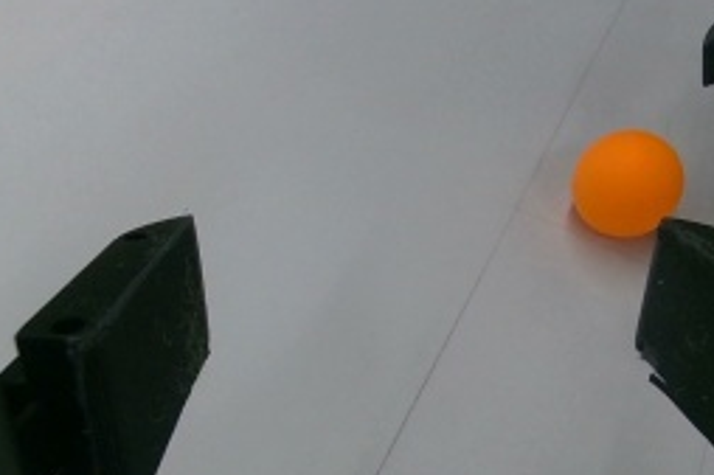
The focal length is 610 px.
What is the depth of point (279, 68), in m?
0.287
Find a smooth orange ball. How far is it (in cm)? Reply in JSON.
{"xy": [628, 184], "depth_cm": 21.8}
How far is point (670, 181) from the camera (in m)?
0.220
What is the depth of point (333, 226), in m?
0.239
